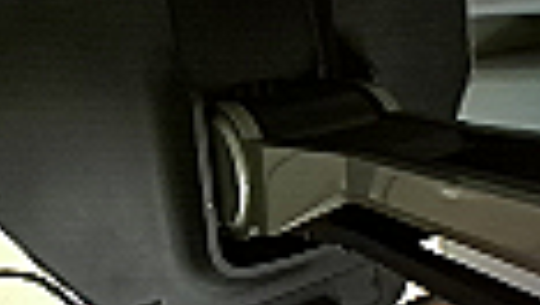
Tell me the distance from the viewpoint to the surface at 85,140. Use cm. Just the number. 35.4
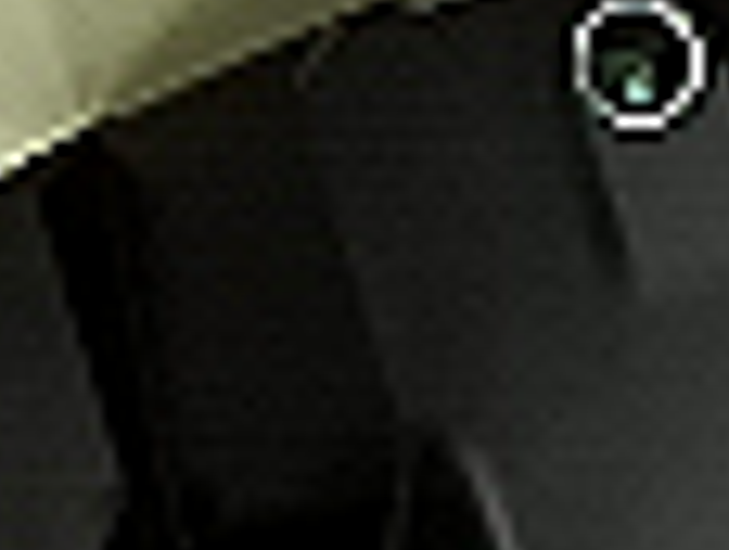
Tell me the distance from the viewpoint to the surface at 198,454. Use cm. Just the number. 69.0
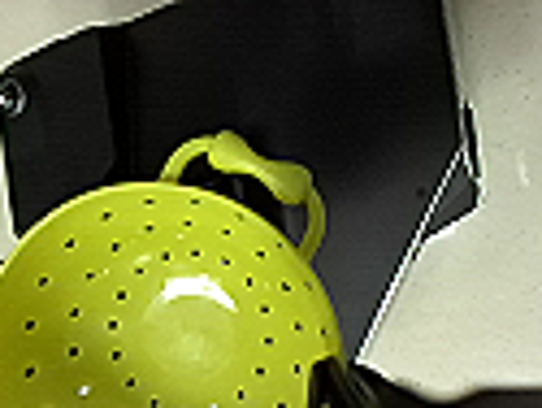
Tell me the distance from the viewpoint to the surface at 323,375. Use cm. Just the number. 12.3
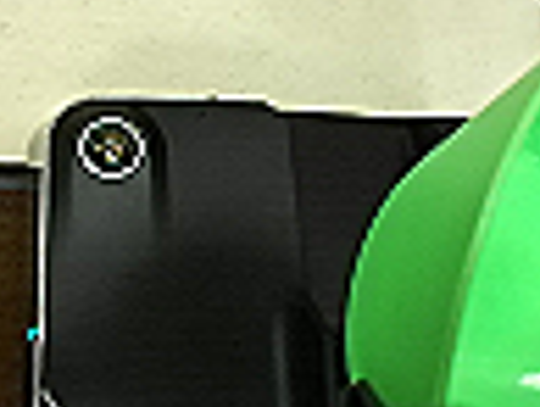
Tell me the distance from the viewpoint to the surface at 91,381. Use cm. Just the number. 40.4
